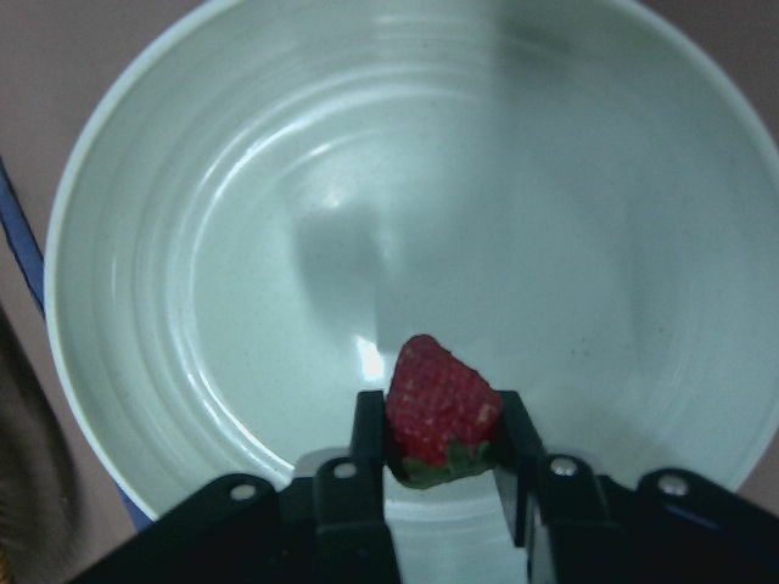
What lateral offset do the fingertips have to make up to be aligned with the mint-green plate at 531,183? The arm's lateral step to align the jaws with the mint-green plate at 531,183 is 2.4 centimetres to the right.
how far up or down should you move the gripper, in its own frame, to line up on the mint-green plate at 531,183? Seen from the wrist camera, the mint-green plate at 531,183 sits off the gripper axis vertically, at 6.7 centimetres up.
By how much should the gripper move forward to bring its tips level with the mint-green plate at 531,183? Measured along the approach axis, the fingertips are short of the mint-green plate at 531,183 by 0.9 centimetres.
